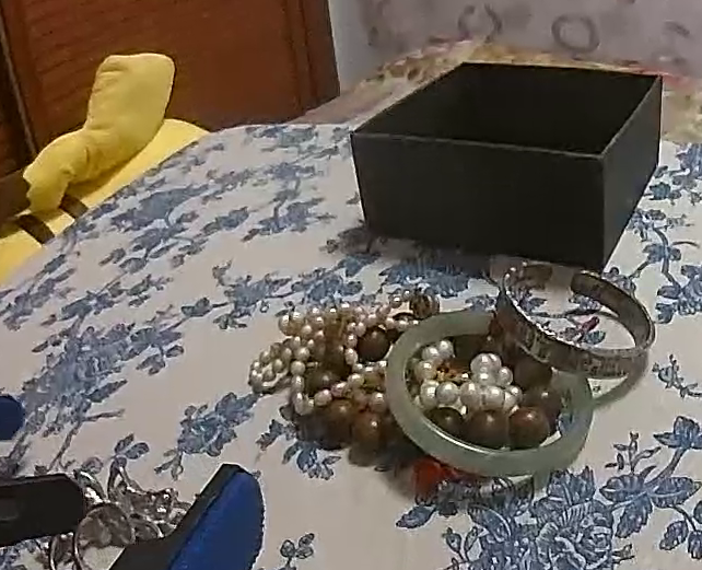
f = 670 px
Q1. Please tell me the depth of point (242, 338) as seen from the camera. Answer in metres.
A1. Approx. 0.301 m.

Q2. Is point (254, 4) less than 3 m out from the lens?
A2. Yes.

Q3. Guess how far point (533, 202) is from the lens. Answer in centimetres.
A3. Approx. 28.7 cm.

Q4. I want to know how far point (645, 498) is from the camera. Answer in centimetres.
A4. Approx. 18.4 cm.

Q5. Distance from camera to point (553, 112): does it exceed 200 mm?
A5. Yes.

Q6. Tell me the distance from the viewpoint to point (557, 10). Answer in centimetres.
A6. Approx. 200.8 cm.

